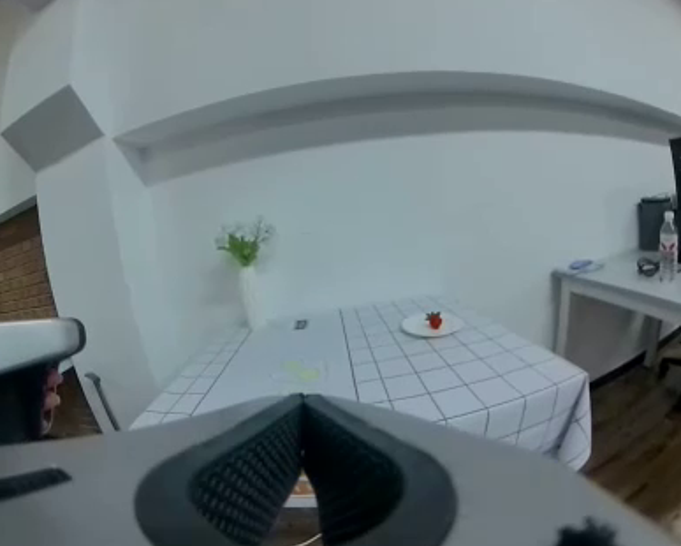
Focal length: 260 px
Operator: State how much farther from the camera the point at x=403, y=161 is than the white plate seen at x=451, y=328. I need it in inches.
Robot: 6.5
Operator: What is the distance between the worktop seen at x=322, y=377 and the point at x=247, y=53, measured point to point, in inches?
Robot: 31.7
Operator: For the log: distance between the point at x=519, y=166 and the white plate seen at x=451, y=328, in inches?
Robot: 25.1
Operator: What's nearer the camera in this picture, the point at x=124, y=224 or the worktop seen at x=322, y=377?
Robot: worktop seen at x=322, y=377
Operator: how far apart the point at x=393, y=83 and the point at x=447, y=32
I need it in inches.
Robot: 8.6
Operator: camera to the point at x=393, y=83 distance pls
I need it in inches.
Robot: 26.2
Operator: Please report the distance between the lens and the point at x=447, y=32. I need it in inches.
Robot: 22.1
